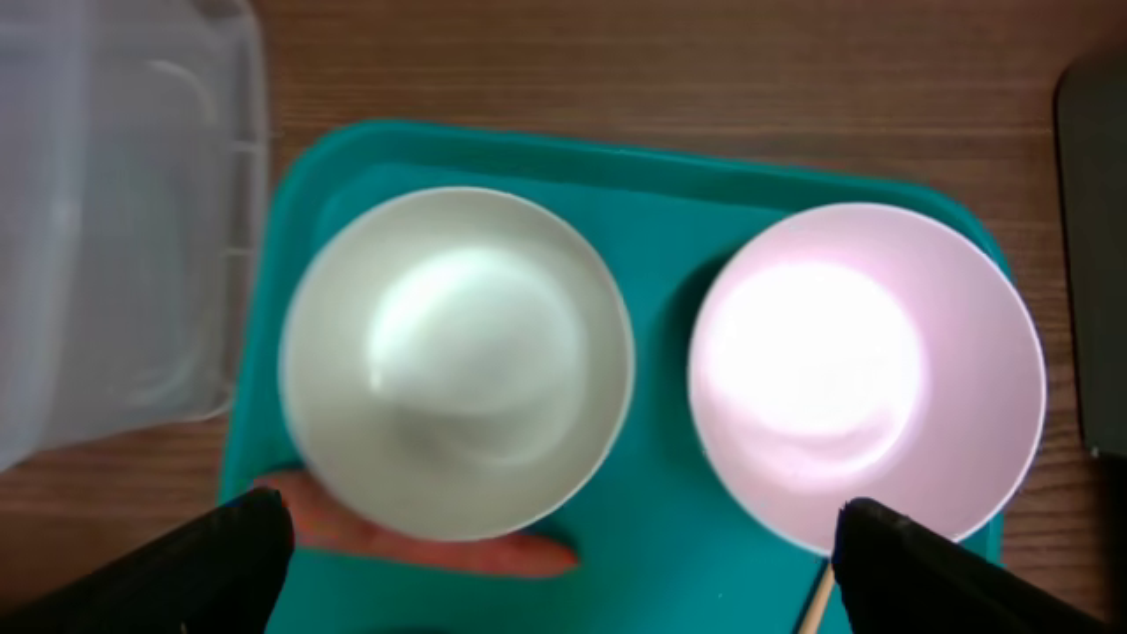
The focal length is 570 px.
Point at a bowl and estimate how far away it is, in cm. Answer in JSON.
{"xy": [455, 368], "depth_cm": 23.2}
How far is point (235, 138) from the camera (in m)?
0.249
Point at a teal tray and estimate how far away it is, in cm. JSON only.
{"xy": [687, 571], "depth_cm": 23.0}
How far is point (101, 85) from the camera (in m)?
0.252
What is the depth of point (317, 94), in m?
0.256
